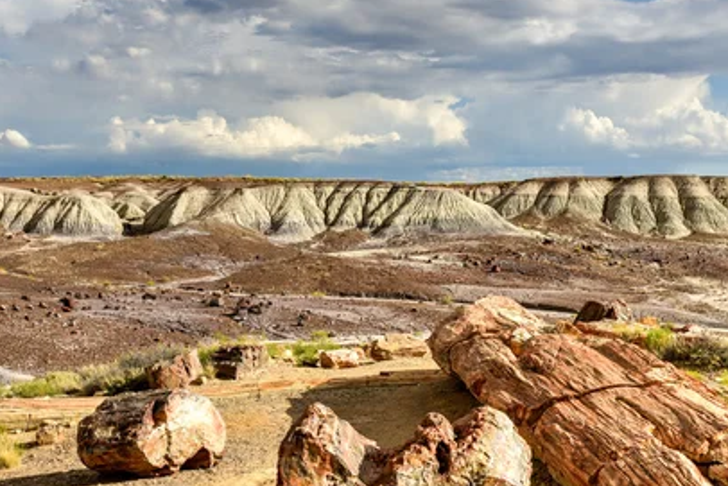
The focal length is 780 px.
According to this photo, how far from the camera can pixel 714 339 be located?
15012 mm

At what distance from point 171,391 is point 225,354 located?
6373 millimetres

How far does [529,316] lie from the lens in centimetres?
1402

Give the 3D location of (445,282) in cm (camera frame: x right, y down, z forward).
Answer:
(527, 257, 5051)

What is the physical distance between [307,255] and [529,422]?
49.5m

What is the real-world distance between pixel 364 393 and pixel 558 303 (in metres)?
31.3

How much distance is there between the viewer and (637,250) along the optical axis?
73.3 meters

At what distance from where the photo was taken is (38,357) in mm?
27167

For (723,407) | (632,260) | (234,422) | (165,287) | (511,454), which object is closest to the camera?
(511,454)

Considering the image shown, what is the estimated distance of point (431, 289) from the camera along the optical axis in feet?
155

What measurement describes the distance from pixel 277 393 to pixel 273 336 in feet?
61.1

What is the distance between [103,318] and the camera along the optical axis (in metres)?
33.0

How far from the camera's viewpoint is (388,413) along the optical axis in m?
12.6

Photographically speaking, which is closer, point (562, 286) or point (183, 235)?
point (562, 286)

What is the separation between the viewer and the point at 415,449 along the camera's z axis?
6.93m

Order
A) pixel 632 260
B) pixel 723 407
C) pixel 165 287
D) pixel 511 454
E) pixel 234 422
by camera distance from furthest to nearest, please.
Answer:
1. pixel 632 260
2. pixel 165 287
3. pixel 234 422
4. pixel 723 407
5. pixel 511 454

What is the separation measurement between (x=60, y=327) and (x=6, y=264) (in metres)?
30.2

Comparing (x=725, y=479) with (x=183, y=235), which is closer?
(x=725, y=479)

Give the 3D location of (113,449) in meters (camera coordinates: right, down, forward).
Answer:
(-3.14, 2.59, 9.70)

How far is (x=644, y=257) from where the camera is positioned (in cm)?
6839

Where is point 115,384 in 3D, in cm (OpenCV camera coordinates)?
(-495, 283, 1547)

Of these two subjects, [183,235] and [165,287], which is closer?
[165,287]

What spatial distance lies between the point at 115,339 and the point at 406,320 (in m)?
13.9
